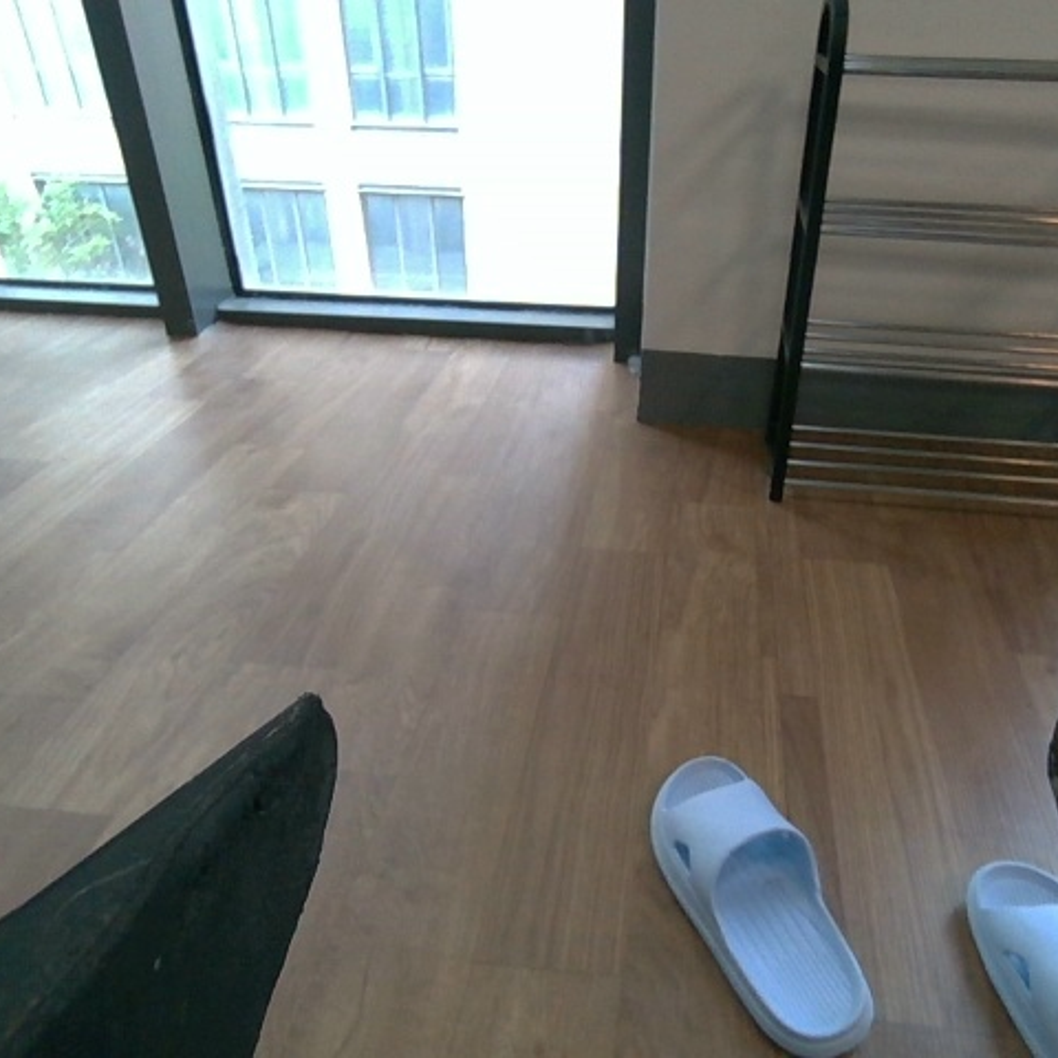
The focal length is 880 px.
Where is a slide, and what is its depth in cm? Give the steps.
Location: (761, 904)
Edges: (707, 944), (819, 873)
Apparent size = sqrt((819 - 707)^2 + (944 - 873)^2) = 133 px
Real size ≈ 9.5 cm
Distance = focal length * real size / apparent size = 880 * 9.5 / 133 = 62.9 cm
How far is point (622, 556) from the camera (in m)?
1.02
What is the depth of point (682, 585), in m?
0.97
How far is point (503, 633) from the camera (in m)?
0.90
